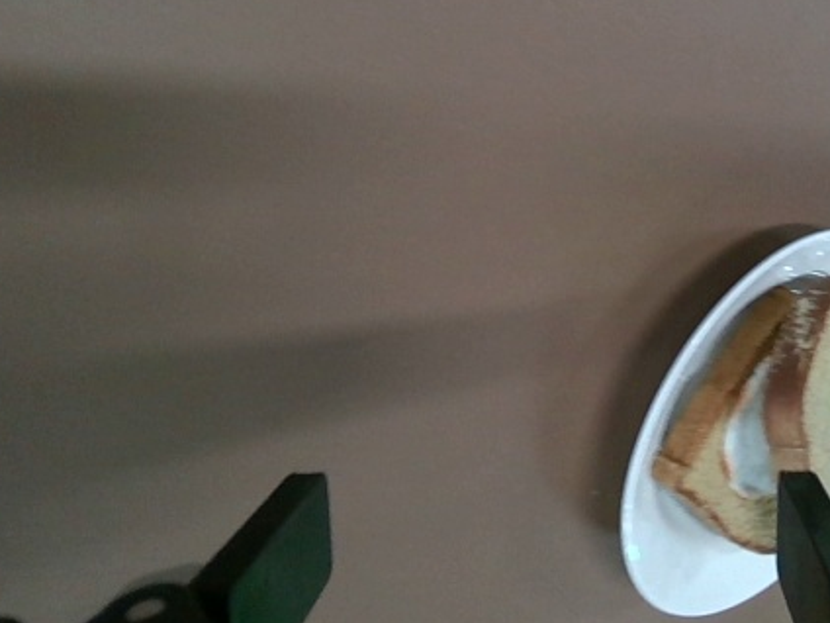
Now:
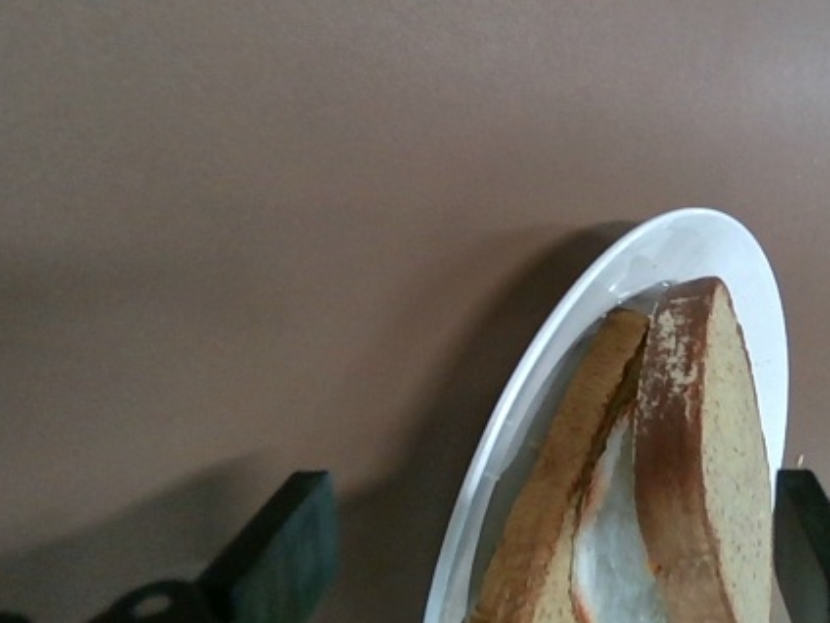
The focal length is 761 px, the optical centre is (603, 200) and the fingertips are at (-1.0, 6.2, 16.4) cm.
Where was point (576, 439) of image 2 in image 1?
[737, 365]
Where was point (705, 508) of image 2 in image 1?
[802, 422]
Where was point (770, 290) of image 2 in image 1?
out of view
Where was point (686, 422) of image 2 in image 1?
[798, 371]
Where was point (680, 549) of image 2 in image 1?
[782, 441]
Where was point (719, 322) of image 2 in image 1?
out of view
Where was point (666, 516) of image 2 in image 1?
[777, 421]
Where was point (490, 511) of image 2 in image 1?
[681, 396]
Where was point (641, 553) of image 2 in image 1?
[764, 439]
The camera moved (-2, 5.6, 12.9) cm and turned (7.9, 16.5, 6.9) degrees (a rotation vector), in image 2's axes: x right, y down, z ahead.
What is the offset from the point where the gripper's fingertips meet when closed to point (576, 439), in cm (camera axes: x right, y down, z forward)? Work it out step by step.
In image 1: (737, 365)
Lens distortion: small
With the camera's turn undone = (737, 365) rotated by (-7.9, -16.5, -6.9) degrees = (543, 472)
Parallax in x = 543 − 576 = -33 px
Pixels from centre = 543 − 603 = -60 px
Depth = (focal length × move right − pixels from centre × move ahead) / parallax = (761 × (-2) − (-60) × 12.9) / (-33) = (-1522 − (-774)) / (-33) = -748 / (-33) = 22.7 cm
Right of the camera = (x − centre x) × depth / focal length = (576 − 603) × 22.7 / 761 = -0.8 cm
Down from the camera = (y − centre y) × depth / focal length = (439 − 200) × 22.7 / 761 = 7.1 cm
Offset = (right, down, depth) − fingertips = (-0.8, 7.1, 22.7) − (-1.0, 6.2, 16.4) = (0.2, 0.9, 6.3) cm
Would closing now pinch that exact spot? no
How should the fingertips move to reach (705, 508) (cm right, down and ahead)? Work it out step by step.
In image 1: (802, 422)
Lens distortion: small
With the camera's turn undone = (802, 422) rotated by (-7.9, -16.5, -6.9) degrees = (614, 518)
Parallax in x = 614 − 705 = -91 px
Pixels from centre = 614 − 603 = 11 px
Depth = (focal length × move right − pixels from centre × move ahead) / parallax = (761 × (-2) − 11 × 12.9) / (-91) = (-1522 − 141.9) / (-91) = -1663.9 / (-91) = 18.3 cm
Right of the camera = (x − centre x) × depth / focal length = (705 − 603) × 18.3 / 761 = 2.5 cm
Down from the camera = (y − centre y) × depth / focal length = (508 − 200) × 18.3 / 761 = 7.4 cm
Offset = (right, down, depth) − fingertips = (2.5, 7.4, 18.3) − (-1.0, 6.2, 16.4) = (3.5, 1.2, 1.9) cm
Would closing now pinch that exact spot? no
